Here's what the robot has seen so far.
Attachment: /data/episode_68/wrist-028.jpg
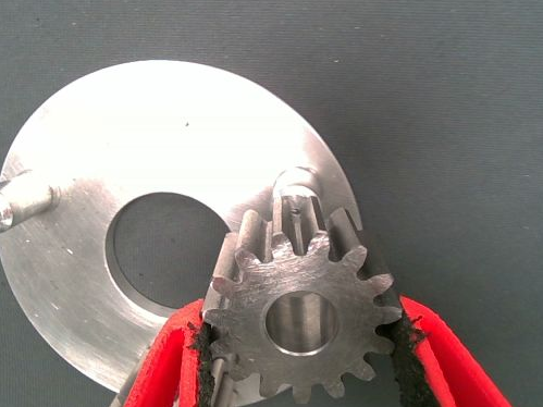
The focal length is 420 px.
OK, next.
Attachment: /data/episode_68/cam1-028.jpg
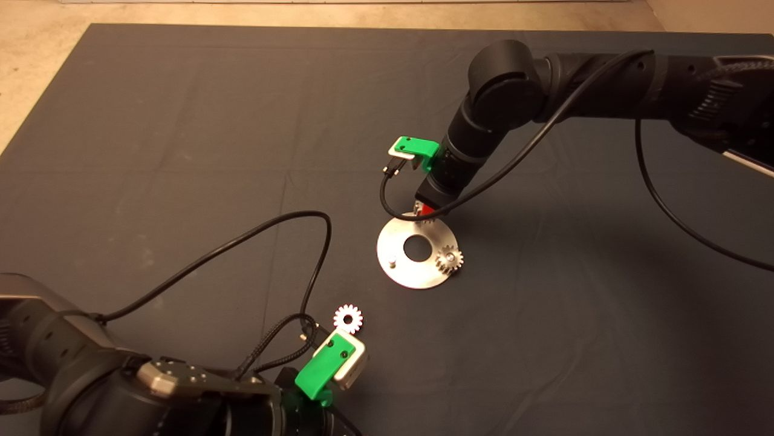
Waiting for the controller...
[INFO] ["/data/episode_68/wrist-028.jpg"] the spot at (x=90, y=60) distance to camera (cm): 14
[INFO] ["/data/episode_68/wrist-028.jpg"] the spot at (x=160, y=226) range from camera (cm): 15
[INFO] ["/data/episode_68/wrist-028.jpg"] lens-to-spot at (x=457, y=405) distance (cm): 7
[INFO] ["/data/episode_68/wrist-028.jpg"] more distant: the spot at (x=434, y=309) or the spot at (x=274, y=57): spot at (x=434, y=309)
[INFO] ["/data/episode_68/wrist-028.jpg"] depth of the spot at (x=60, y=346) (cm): 16
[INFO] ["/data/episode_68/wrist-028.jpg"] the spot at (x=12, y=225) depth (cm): 12
